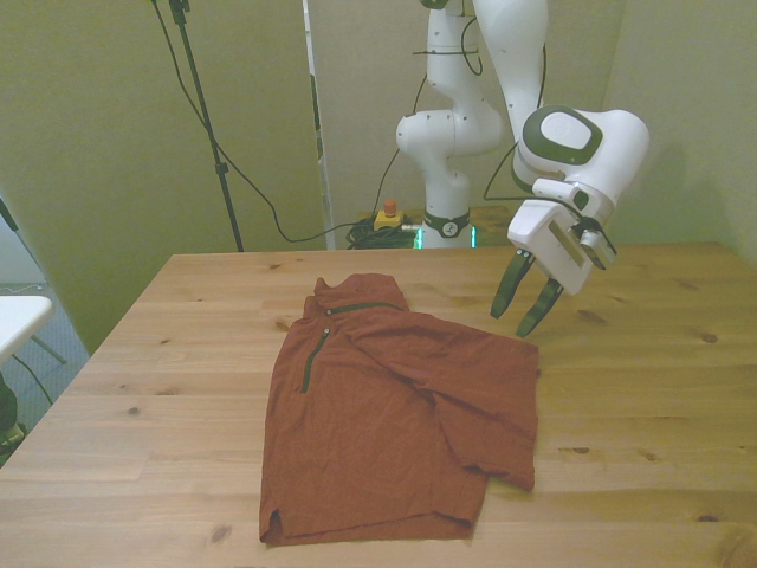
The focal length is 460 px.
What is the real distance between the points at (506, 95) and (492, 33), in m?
0.107
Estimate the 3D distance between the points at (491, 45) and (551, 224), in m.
0.328
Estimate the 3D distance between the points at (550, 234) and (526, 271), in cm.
5.9
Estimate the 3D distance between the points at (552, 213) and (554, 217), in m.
0.016
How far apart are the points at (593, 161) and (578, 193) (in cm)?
7.3
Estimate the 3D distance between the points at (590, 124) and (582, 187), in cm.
8.7
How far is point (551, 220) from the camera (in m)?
0.625
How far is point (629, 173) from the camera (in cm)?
64.7
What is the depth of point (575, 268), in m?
0.701
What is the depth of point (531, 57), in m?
0.753
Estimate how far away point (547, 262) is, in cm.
65.3
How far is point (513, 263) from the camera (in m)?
0.651
